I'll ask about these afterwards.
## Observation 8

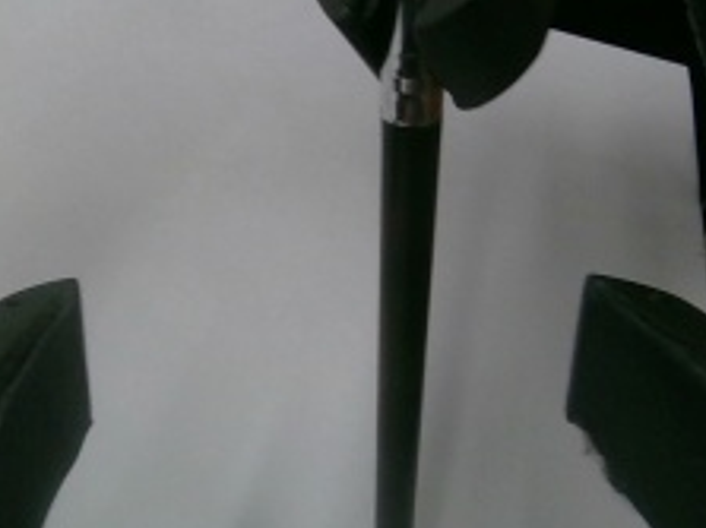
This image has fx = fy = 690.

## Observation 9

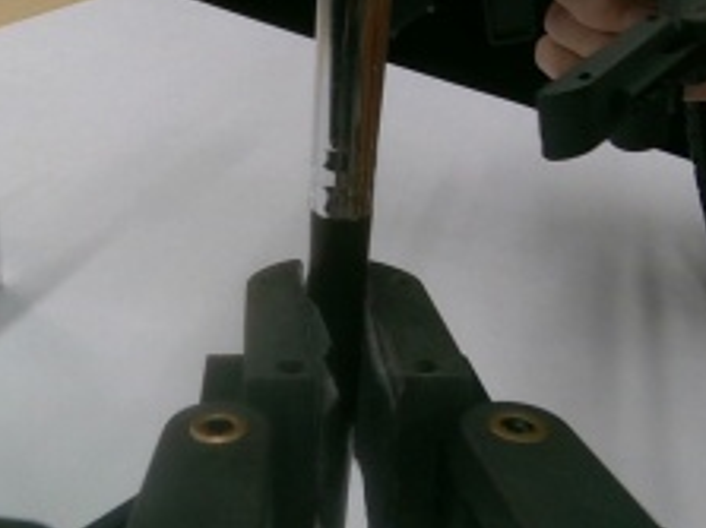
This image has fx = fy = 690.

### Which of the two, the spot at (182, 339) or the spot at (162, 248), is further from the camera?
spot at (162, 248)

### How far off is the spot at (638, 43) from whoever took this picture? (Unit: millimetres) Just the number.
186

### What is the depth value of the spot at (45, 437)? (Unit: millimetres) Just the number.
217

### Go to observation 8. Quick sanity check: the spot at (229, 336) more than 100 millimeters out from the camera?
yes

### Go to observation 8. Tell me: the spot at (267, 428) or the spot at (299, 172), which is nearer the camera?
spot at (267, 428)

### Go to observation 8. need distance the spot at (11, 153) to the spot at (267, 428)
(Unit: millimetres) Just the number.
170

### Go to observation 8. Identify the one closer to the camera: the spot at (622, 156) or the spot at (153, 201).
spot at (153, 201)

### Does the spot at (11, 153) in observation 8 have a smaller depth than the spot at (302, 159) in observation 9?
yes

